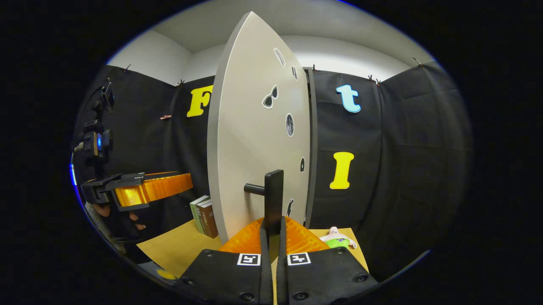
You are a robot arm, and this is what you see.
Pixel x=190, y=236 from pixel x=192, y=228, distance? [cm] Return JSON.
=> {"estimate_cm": 10.0}
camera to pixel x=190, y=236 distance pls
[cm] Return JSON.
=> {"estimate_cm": 55.9}
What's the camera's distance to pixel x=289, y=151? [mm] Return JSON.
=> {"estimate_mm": 245}
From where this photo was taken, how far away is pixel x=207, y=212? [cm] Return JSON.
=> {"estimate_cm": 60.2}
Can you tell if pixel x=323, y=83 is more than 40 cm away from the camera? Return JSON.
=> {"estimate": true}
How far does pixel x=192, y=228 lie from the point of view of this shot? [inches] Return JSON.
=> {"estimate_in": 25.7}
